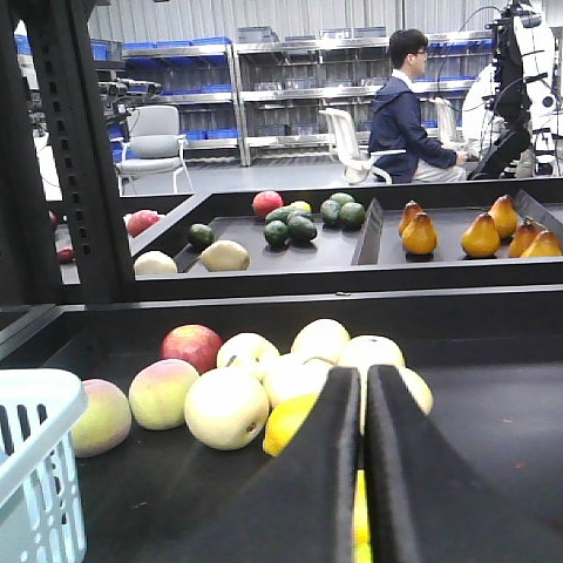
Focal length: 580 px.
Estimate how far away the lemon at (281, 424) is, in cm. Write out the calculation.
True span: about 6.5 cm
Opposite edges: (264, 449), (304, 394)
Apparent span = sqrt((304 - 264)^2 + (449 - 394)^2) = 68 px
Distance = focal length * true span / apparent span = 580 * 6.5 / 68 = 55.4 cm
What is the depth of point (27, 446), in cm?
37.3
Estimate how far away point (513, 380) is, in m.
0.717
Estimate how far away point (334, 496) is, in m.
0.071
